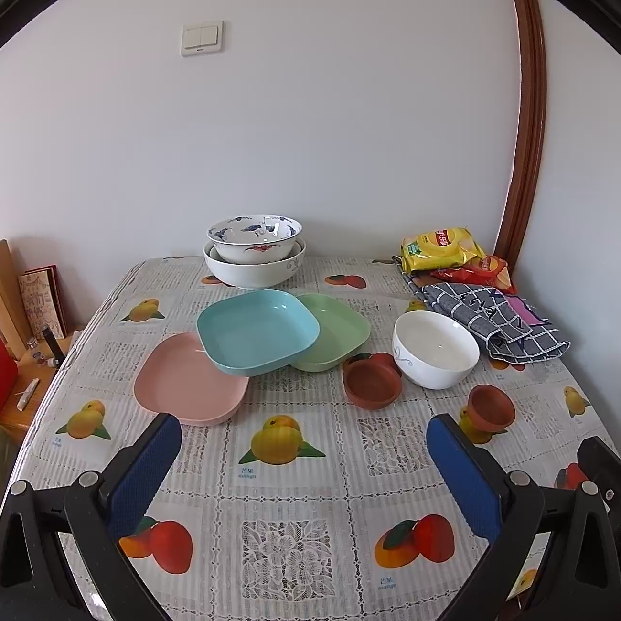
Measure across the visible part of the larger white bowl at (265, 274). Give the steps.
Physical size ≈ 16.7 cm
Edges: (208, 267), (302, 262)
Size in the image = √((302 - 208)² + (267 - 262)²) = 94 px
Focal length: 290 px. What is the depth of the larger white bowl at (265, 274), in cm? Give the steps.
Distance from the camera = focal length × physical size / size in the image = 290 × 16.7 / 94 = 51.5 cm
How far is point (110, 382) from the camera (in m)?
0.337
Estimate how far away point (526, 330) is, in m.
0.429
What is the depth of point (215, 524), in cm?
21.8
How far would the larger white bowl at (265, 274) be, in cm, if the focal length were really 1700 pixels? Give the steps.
Distance from the camera = focal length × physical size / size in the image = 1700 × 16.7 / 94 = 302.0 cm
